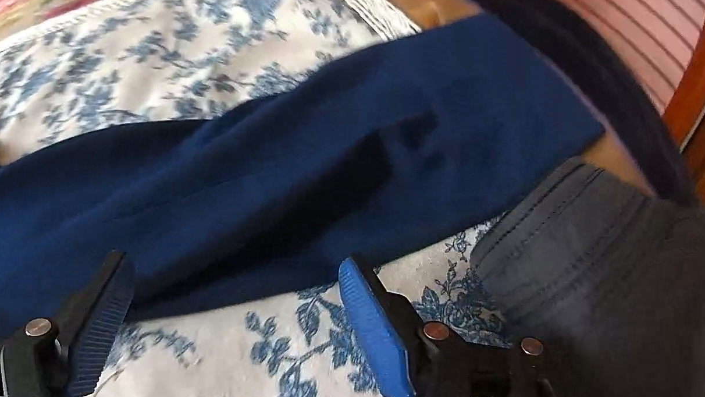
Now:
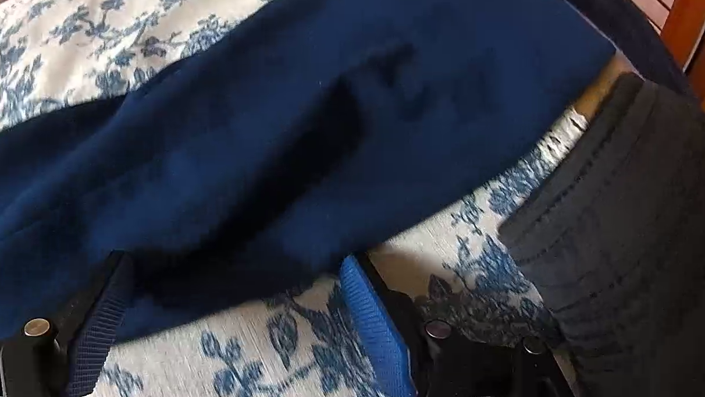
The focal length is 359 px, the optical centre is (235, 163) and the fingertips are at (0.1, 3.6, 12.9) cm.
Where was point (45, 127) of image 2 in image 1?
[130, 137]
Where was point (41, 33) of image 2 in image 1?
[117, 49]
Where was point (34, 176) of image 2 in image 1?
[125, 178]
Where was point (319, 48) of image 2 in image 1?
[364, 110]
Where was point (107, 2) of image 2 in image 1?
[180, 31]
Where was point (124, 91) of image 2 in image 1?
[200, 117]
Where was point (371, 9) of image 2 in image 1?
[407, 81]
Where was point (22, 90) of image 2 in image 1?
[100, 98]
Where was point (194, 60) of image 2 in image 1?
[261, 108]
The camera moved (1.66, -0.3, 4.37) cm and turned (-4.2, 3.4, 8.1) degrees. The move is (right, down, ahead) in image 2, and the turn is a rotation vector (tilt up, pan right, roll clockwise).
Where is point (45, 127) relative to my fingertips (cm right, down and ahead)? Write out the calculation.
Match in image 1: (130, 137)
Lens distortion: too large to triangulate
Depth by eye: about 15.8 cm
Right of the camera: about -9.4 cm
Down from the camera: about -1.8 cm
From the fingertips = (right, down, depth) - fingertips = (-9.4, -1.8, 15.8) - (0.1, 3.6, 12.9) = (-9.5, -5.4, 2.9) cm
Is that point where the fingertips would close? no
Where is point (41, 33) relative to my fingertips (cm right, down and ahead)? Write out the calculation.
Match in image 1: (117, 49)
Lens distortion: too large to triangulate
Depth by eye: about 25.6 cm
Right of the camera: about -16.3 cm
Down from the camera: about -10.9 cm
From the fingertips = (right, down, depth) - fingertips = (-16.3, -10.9, 25.6) - (0.1, 3.6, 12.9) = (-16.4, -14.5, 12.7) cm
Is that point where the fingertips would close? no
